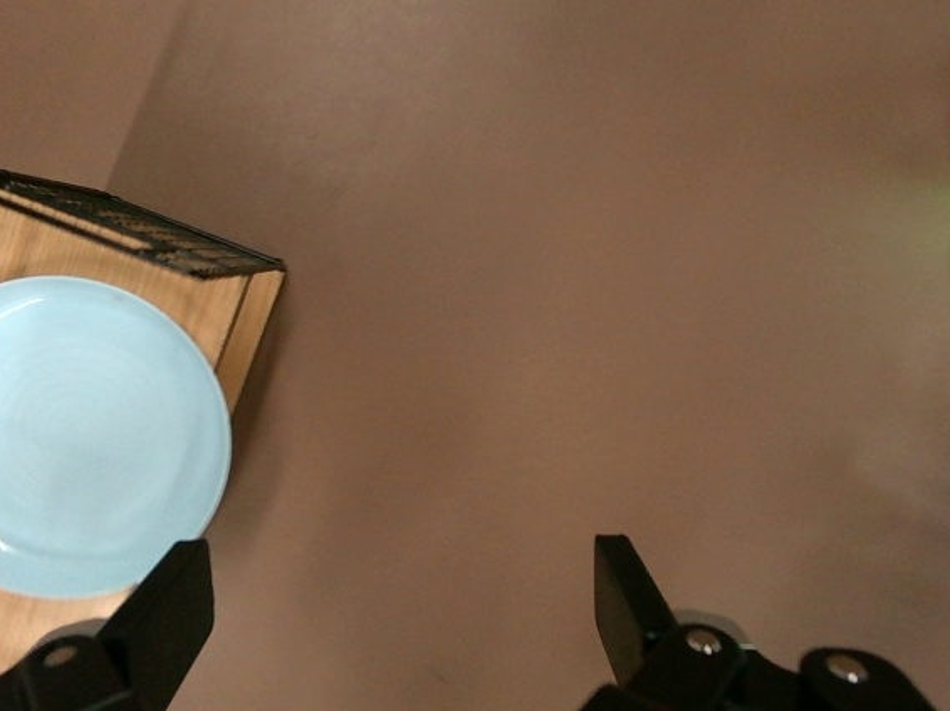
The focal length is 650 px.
Suppose you drive the end effector forward by 0.4 meters. Would you still come up short of the plate at (56,435)? (yes/no) -> No
Looking at the image, is the plate at (56,435) situated on the gripper's left or right? -> Left
